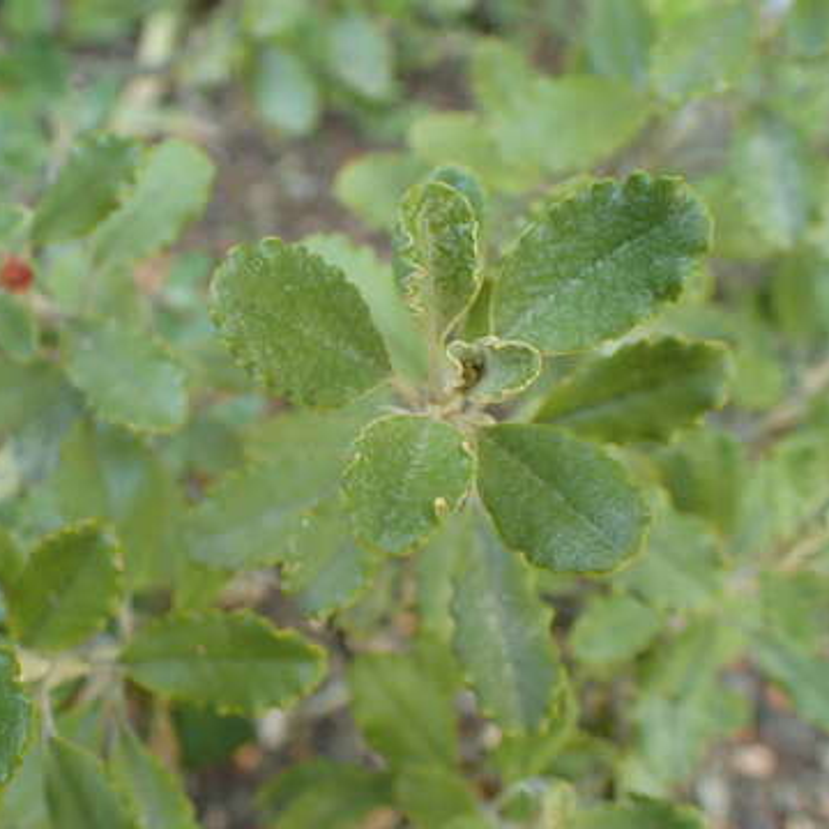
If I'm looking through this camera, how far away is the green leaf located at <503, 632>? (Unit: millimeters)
234 mm
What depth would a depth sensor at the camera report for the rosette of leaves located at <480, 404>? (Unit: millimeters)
211 mm
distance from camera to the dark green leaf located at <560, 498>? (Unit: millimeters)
203 mm
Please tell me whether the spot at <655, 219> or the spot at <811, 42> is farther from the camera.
the spot at <811, 42>
